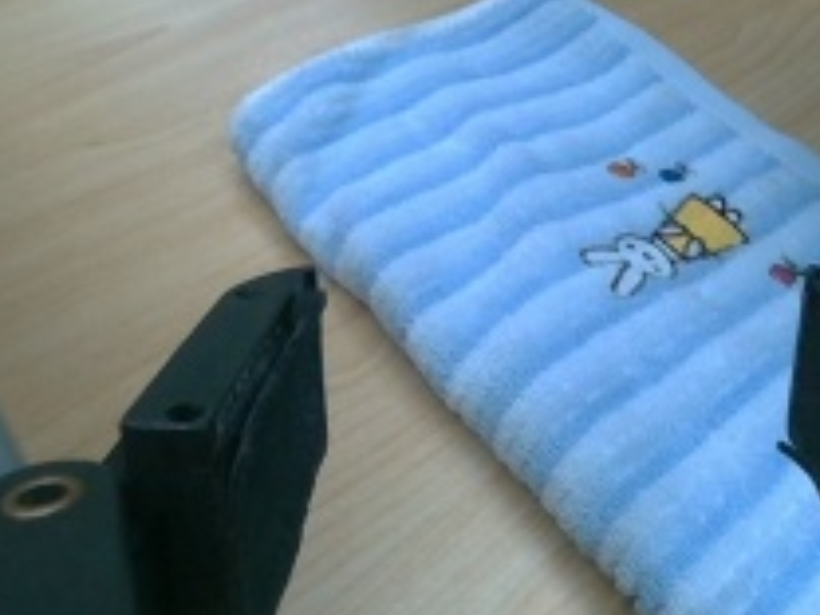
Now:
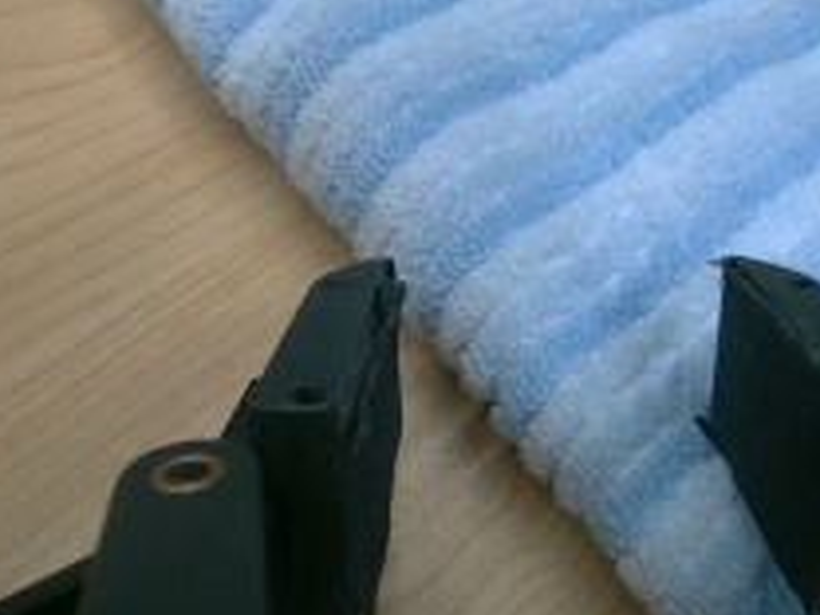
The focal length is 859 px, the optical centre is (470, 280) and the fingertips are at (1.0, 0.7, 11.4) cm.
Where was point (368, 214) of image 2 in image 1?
[551, 481]
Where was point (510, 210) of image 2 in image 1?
[637, 478]
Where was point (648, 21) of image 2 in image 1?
[711, 339]
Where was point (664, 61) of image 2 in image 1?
[722, 368]
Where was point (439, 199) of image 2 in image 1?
[595, 472]
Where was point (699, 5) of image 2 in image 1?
[743, 323]
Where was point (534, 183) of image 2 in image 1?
[649, 459]
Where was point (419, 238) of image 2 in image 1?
[584, 497]
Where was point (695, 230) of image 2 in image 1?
[751, 484]
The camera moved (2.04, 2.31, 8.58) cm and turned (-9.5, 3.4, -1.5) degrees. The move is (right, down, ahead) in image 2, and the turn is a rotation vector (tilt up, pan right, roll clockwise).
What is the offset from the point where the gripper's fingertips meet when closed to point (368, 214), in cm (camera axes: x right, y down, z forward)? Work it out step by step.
In image 1: (551, 481)
Lens distortion: small
With the camera's turn undone = (551, 481) rotated by (9.5, -3.4, 1.5) degrees = (495, 336)
Shift in x = 495 - 368 = 127 px
Pixels from centre = 495 - 470 = 25 px
Depth = (focal length * move right - pixels from centre * move ahead) / shift = (859 * 2.04 - 25 * 8.58) / 127 = (1752.36 - 214.5) / 127 = 1537.86 / 127 = 12.1 cm
Right of the camera = (x - centre x) * depth / focal length = (368 - 470) * 12.1 / 859 = -1.4 cm
Down from the camera = (y - centre y) * depth / focal length = (214 - 280) * 12.1 / 859 = -0.9 cm
Offset = (right, down, depth) - fingertips = (-1.4, -0.9, 12.1) - (1.0, 0.7, 11.4) = (-2.4, -1.6, 0.7) cm
Would the fingertips close on that exact spot? maybe
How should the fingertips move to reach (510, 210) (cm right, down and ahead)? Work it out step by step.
In image 1: (637, 478)
Lens distortion: small
With the camera's turn undone = (637, 478) rotated by (9.5, -3.4, 1.5) degrees = (578, 335)
Shift in y = 335 - 210 = 125 px
Pixels from centre = 335 - 280 = 55 px
Depth = (focal length * move down - pixels from centre * move ahead) / shift = (859 * 2.31 - 55 * 8.58) / 125 = (1984.29 - 471.9) / 125 = 1512.39 / 125 = 12.1 cm
Right of the camera = (x - centre x) * depth / focal length = (510 - 470) * 12.1 / 859 = 0.6 cm
Down from the camera = (y - centre y) * depth / focal length = (210 - 280) * 12.1 / 859 = -1.0 cm
Offset = (right, down, depth) - fingertips = (0.6, -1.0, 12.1) - (1.0, 0.7, 11.4) = (-0.4, -1.7, 0.7) cm
Would the fingertips close on that exact spot? maybe
